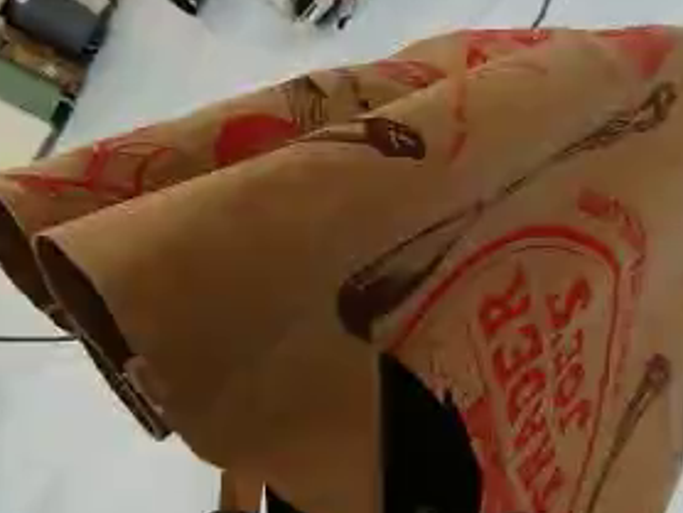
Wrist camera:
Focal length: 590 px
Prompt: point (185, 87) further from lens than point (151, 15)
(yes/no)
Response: no

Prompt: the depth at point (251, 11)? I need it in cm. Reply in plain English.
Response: The camera is separated from point (251, 11) by 330 centimeters.

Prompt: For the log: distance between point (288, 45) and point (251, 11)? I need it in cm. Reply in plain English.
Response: As the crow flies, point (288, 45) to point (251, 11) is 73 centimeters.

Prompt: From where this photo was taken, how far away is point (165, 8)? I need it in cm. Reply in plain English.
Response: The camera sees point (165, 8) at a depth of 500 centimeters.

